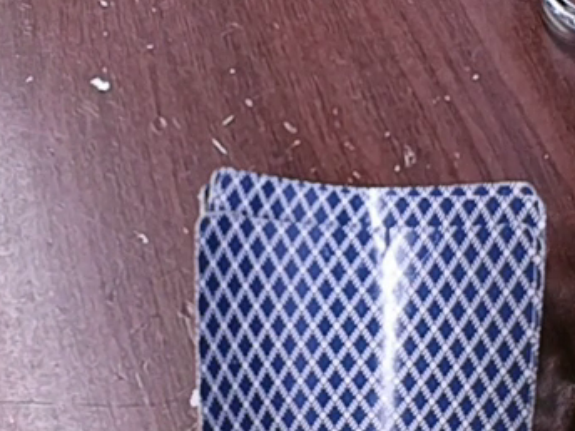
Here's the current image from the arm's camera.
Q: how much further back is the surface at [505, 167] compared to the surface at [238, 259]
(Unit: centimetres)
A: 4 cm
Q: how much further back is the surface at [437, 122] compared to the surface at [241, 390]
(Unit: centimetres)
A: 5 cm
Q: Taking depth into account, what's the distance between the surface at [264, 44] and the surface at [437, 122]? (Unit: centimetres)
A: 5 cm
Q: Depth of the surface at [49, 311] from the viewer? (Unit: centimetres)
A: 12 cm
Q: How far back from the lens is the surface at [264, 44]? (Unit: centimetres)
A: 14 cm
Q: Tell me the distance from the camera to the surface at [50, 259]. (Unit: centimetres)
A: 12 cm
